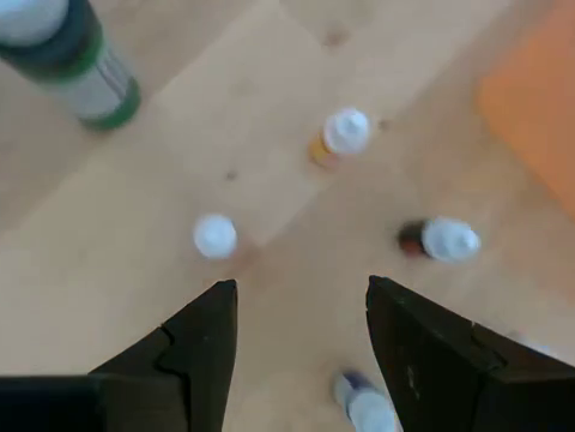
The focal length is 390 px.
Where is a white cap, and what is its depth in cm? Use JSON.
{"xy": [215, 235], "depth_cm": 18.2}
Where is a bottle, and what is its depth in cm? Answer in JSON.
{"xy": [362, 402], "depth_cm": 17.0}
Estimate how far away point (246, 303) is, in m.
0.192
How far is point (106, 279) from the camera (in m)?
0.185
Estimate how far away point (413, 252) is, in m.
0.199
